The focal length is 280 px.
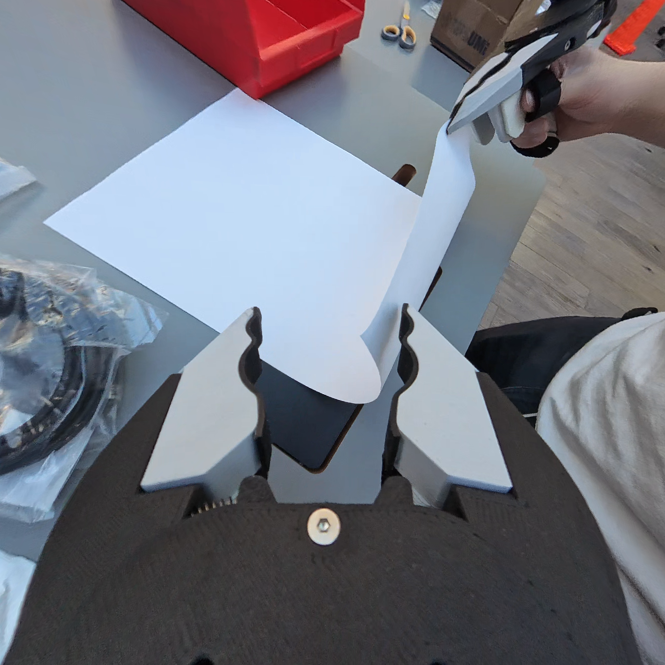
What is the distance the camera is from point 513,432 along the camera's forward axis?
7.1 centimetres

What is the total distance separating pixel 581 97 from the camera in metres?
0.260

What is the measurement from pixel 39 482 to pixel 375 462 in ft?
0.733

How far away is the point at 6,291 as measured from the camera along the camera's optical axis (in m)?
0.181

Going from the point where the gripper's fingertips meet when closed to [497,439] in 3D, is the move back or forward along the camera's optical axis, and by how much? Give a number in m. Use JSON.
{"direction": "back", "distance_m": 0.084}

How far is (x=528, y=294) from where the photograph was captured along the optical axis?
147.9cm

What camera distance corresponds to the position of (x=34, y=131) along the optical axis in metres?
0.280

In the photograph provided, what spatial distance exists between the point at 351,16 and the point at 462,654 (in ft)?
1.874

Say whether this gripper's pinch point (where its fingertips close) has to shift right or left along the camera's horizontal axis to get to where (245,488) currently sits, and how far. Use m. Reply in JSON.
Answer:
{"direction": "left", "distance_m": 0.018}

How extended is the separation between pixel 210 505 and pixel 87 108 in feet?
1.435

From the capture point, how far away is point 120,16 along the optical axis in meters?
0.362

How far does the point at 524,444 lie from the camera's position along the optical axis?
6.8 cm

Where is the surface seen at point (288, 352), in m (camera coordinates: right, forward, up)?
(-0.040, 0.252, -0.018)

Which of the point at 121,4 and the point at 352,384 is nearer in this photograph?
the point at 352,384

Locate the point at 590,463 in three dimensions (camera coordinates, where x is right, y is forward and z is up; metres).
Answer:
(0.226, 0.244, -0.115)

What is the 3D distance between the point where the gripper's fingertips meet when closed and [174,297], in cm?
17.1

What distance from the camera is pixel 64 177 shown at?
268 millimetres

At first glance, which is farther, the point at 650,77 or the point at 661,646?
the point at 650,77

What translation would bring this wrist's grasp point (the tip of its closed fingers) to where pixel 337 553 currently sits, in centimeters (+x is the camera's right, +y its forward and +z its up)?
(0.1, -10.6, -5.2)

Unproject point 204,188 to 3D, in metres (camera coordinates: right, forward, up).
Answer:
(-0.135, 0.295, 0.152)

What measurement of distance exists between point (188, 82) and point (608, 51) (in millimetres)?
4655

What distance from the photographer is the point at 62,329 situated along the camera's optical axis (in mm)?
179

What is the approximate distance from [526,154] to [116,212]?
43.9cm

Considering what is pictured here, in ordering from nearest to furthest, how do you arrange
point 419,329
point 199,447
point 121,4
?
point 199,447, point 419,329, point 121,4

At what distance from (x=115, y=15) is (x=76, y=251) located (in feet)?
1.189

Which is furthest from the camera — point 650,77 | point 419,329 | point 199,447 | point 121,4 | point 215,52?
point 121,4

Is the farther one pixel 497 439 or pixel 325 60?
pixel 325 60
